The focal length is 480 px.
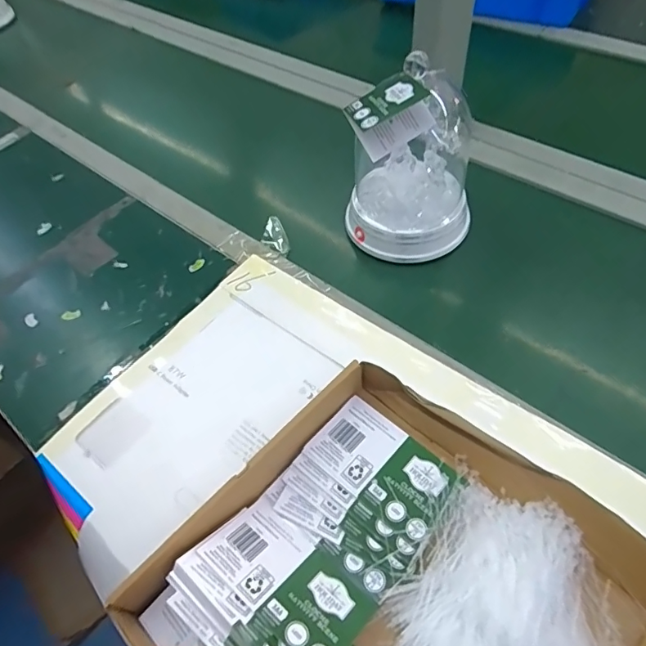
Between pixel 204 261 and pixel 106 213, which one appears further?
pixel 106 213

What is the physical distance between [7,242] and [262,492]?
1.728 feet

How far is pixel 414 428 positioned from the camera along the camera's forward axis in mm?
449

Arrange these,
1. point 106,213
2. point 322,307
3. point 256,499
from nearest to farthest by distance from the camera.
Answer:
point 256,499
point 322,307
point 106,213

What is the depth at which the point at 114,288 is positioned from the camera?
590 millimetres

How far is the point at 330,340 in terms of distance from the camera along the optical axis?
0.51 metres

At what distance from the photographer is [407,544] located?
0.38 meters

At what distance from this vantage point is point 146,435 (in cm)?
48.0

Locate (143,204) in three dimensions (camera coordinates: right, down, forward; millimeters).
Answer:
(-259, -171, 694)

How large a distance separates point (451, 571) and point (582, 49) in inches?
36.10

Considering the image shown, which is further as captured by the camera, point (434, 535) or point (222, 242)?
point (222, 242)

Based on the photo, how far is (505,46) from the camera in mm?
917

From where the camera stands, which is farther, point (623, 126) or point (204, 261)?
point (623, 126)

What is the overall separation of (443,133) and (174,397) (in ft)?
1.30

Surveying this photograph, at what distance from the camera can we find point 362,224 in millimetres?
588

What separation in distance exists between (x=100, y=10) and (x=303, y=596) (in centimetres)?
131.5

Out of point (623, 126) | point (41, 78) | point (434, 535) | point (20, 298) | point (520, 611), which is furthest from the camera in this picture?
point (41, 78)

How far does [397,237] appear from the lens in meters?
0.56

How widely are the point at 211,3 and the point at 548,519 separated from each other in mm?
1414

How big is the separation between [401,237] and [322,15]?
0.92m

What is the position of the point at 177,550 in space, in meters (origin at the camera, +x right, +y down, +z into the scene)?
(-0.110, 0.172, 0.363)

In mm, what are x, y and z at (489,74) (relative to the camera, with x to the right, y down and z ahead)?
(334, -499, 965)

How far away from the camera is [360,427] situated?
1.438 feet
